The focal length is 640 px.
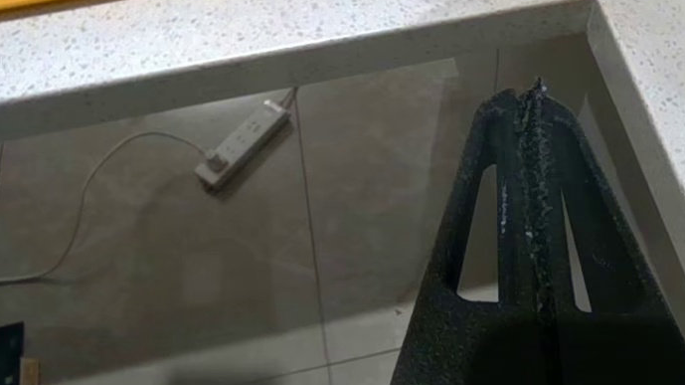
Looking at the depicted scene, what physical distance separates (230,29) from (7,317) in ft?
3.715

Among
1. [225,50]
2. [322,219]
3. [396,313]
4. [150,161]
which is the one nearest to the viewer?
[225,50]

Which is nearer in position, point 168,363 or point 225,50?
point 225,50

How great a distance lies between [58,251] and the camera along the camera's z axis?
55.04 inches

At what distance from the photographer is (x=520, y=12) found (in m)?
0.388

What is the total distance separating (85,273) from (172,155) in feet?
0.932

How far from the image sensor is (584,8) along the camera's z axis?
389 mm

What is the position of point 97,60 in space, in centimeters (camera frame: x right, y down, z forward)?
(-14.7, -8.2, 42.0)

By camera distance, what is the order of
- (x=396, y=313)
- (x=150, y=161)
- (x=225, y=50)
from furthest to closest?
1. (x=150, y=161)
2. (x=396, y=313)
3. (x=225, y=50)

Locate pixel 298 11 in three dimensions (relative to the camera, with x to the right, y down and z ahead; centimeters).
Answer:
(-2.7, -11.4, 41.1)

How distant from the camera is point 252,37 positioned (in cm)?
40.8

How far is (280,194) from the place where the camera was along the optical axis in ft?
4.488

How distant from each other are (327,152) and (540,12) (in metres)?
1.018

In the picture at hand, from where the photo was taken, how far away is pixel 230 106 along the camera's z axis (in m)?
1.493

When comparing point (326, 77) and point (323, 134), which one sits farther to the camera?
point (323, 134)

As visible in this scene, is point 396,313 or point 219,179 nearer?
point 396,313

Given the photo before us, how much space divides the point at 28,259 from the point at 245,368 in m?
0.509

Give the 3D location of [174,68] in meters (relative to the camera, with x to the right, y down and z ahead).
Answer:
(-0.100, -0.076, 0.408)

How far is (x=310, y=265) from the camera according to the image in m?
1.287

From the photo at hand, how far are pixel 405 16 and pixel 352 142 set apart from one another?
1003 millimetres

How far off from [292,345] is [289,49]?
90.0cm

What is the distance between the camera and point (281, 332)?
48.75 inches

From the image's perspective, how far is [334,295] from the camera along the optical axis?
4.103 feet
